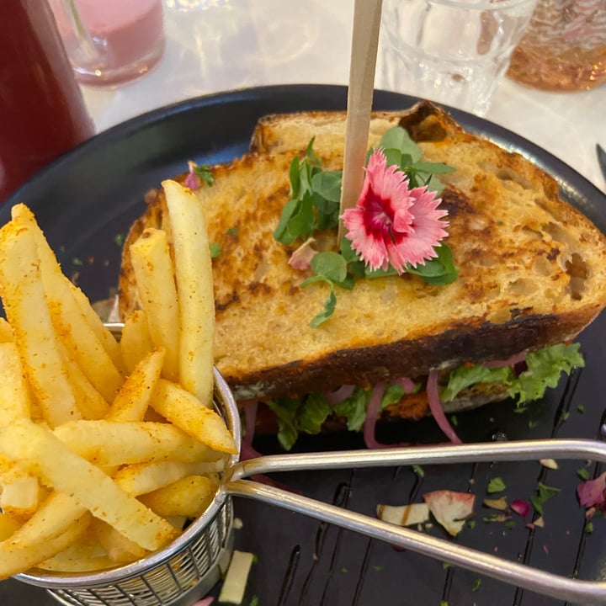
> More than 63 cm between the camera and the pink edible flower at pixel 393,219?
No
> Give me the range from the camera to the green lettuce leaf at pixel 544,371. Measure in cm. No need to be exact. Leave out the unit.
33
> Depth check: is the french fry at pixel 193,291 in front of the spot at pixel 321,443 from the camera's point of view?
Yes
